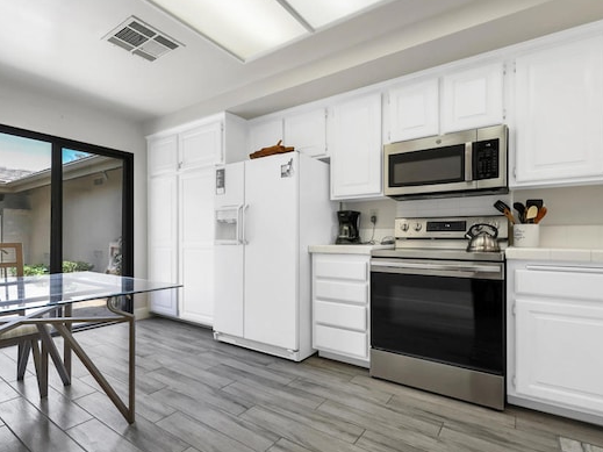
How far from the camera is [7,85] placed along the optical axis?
2.97 meters

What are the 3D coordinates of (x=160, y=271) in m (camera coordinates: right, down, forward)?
(-1.71, 0.55, 3.97)

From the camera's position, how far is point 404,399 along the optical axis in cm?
218

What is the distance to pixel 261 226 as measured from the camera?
2.91m

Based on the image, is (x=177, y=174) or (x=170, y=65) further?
(x=177, y=174)

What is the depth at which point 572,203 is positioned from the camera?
2449 millimetres

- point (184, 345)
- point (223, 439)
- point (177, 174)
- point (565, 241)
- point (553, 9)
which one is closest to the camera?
point (223, 439)

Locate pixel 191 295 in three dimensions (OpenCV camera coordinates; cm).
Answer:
(-123, 77, 363)

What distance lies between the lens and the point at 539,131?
2289mm

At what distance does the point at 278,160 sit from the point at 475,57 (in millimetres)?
1561

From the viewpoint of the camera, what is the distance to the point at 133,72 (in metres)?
2.88

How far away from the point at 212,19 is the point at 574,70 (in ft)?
7.46

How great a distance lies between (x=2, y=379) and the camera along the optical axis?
220 centimetres

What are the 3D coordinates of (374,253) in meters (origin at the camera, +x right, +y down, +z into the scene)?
(0.52, 0.21, 2.51)

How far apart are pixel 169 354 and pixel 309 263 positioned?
1436mm

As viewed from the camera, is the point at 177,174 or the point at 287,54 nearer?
the point at 287,54

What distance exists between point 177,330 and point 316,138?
2.47 meters

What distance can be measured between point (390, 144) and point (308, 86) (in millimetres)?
837

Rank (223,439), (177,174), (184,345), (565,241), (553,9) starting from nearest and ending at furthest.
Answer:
(223,439) → (553,9) → (565,241) → (184,345) → (177,174)

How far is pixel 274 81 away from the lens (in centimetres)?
297

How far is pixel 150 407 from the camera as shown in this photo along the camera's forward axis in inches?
75.7

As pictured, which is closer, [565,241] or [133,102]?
[565,241]

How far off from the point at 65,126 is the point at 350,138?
297cm
